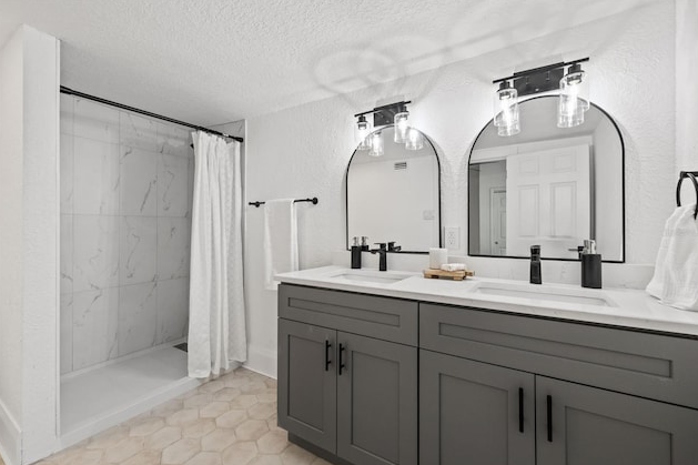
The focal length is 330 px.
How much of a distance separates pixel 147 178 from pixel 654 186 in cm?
364

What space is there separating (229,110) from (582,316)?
2.75m

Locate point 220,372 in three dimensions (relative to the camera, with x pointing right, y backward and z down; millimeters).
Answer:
(-1095, -2765, 1188)

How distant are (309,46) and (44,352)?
2.19 metres

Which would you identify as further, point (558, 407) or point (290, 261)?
point (290, 261)

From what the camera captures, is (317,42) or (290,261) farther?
(290,261)

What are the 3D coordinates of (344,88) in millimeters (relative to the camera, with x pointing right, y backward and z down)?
(-32, -2284, -1012)

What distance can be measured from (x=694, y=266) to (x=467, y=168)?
1.05m

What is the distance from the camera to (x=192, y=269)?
258cm

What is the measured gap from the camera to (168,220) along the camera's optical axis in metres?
3.22

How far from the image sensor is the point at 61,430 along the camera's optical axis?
6.11ft

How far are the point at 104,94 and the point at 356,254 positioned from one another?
2.24 meters

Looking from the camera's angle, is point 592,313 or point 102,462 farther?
point 102,462

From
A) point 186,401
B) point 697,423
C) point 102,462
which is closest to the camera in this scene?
point 697,423

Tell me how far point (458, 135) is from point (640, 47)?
2.79ft

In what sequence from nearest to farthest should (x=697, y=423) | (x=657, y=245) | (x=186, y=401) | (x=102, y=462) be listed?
1. (x=697, y=423)
2. (x=657, y=245)
3. (x=102, y=462)
4. (x=186, y=401)

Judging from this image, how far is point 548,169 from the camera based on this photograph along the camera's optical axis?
1682 mm

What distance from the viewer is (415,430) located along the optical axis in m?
1.42

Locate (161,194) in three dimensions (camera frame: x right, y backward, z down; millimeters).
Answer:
(-1825, -3162, -366)

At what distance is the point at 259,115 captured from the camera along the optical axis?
2.84m

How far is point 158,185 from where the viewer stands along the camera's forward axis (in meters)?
3.13

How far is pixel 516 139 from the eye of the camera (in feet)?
5.79

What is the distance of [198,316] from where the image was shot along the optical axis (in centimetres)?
259
